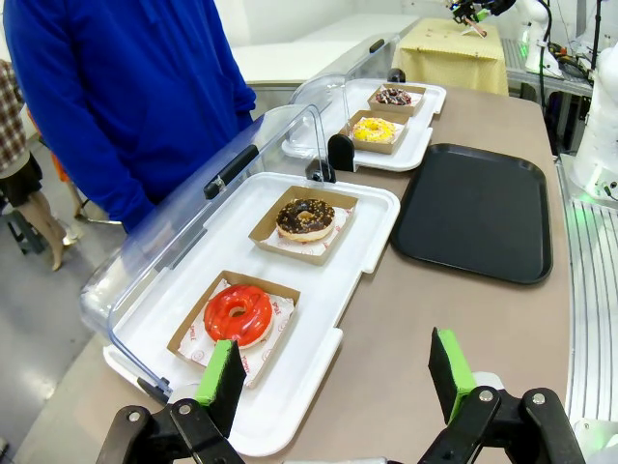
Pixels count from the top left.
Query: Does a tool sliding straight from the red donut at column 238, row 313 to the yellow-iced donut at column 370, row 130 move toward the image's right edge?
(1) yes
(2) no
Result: 1
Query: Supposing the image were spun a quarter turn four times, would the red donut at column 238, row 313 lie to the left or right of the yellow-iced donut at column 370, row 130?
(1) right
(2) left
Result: 2
